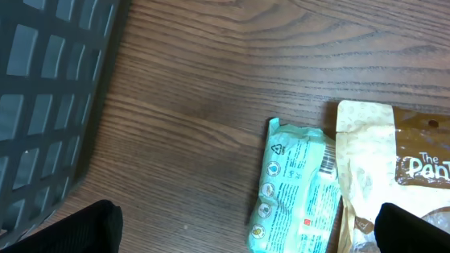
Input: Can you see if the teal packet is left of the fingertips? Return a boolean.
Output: false
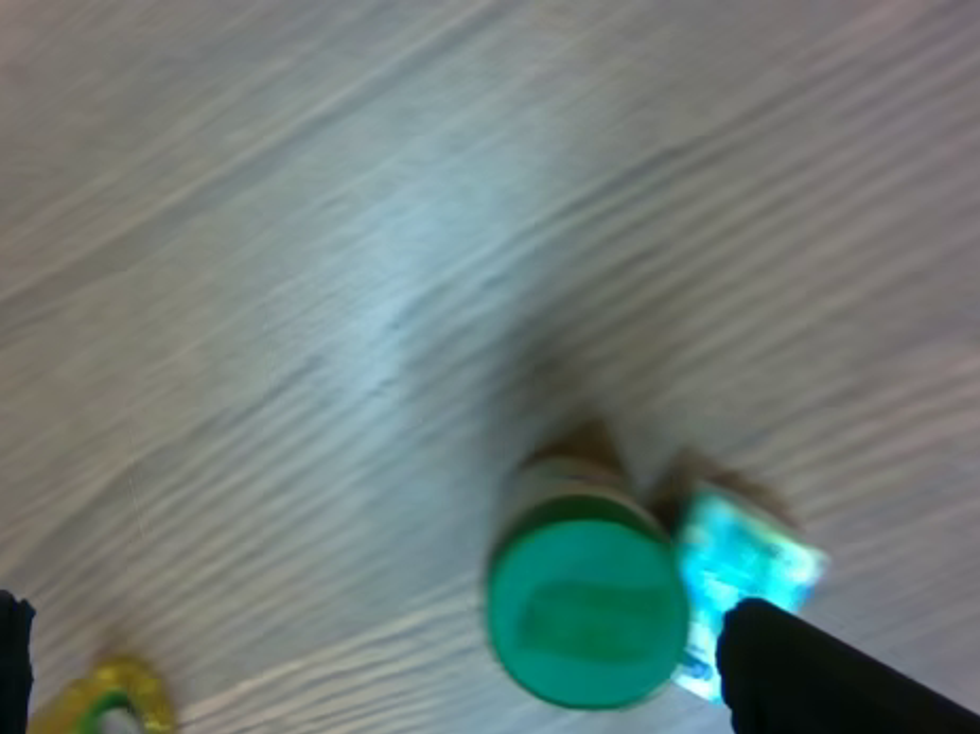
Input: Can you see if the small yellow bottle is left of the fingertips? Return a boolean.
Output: true
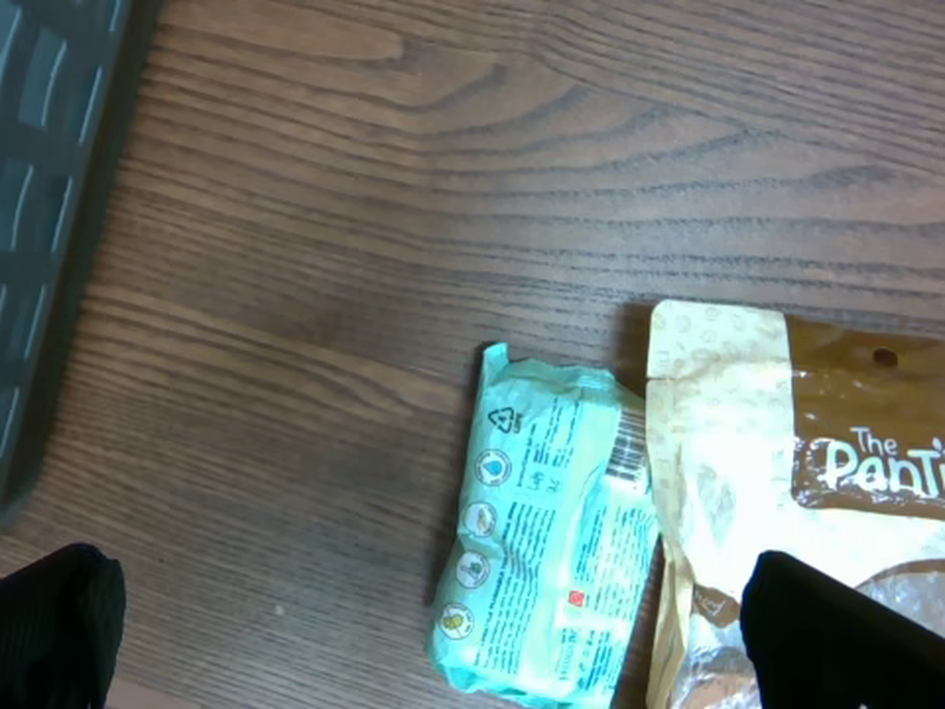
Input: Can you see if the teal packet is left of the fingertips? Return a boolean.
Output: false
